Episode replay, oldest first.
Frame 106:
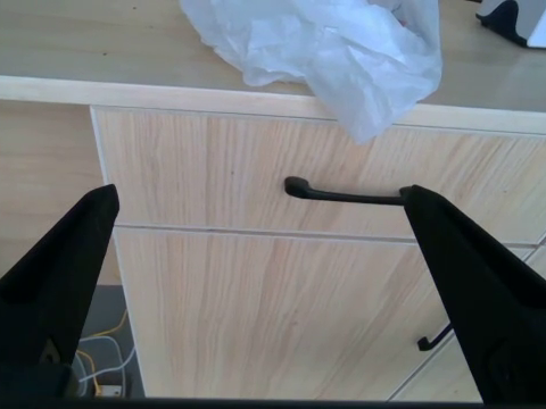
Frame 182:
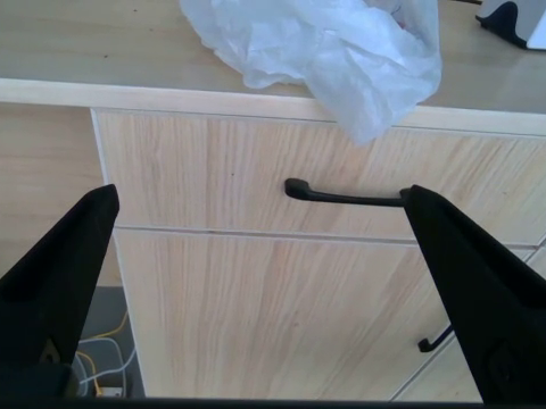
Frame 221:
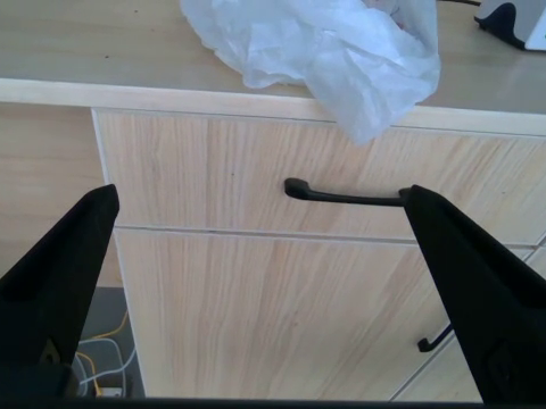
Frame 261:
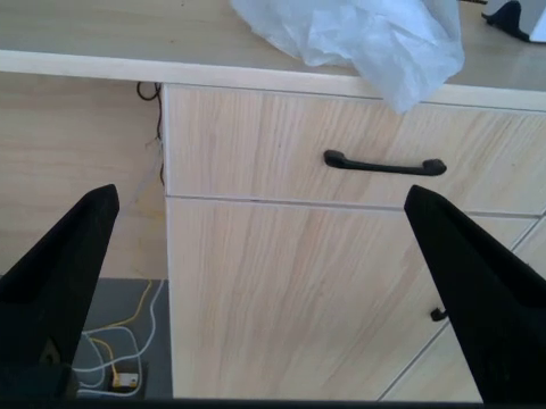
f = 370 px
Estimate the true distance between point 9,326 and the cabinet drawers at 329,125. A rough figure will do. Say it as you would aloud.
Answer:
three hundred fifty-three millimetres
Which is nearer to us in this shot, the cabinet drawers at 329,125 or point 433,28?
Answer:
point 433,28
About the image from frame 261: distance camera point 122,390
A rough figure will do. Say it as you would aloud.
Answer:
nine hundred eighty-eight millimetres
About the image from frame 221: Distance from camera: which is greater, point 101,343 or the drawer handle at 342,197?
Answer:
point 101,343
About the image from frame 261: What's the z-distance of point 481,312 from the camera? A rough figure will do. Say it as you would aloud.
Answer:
ninety-five millimetres
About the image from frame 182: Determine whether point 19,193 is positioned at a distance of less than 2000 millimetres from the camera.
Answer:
yes
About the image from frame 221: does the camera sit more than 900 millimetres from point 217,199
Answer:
no
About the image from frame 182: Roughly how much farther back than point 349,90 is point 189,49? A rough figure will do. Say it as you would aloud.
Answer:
seventy-nine millimetres
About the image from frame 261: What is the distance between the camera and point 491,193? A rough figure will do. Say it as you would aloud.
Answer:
four hundred seventy-two millimetres
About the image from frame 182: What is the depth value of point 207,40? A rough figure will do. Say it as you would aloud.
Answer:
three hundred twenty-five millimetres
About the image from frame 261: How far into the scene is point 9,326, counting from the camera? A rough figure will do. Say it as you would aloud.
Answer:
sixty-seven millimetres
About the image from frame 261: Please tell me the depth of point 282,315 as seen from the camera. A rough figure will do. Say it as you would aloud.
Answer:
six hundred two millimetres
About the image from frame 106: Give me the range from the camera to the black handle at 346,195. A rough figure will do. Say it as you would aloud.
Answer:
three hundred fifty-three millimetres
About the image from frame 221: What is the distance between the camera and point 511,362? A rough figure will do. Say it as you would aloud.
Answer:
eighty-four millimetres
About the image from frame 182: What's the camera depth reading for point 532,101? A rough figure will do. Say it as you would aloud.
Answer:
three hundred fifty millimetres
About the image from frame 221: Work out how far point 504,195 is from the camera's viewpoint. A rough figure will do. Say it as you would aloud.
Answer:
three hundred ninety-three millimetres
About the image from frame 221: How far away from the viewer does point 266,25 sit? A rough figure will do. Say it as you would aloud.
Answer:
two hundred forty-four millimetres
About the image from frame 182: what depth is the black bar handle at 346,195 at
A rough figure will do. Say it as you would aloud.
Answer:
three hundred seventy-three millimetres
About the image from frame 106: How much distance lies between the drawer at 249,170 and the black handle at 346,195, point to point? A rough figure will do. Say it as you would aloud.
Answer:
ninety-three millimetres
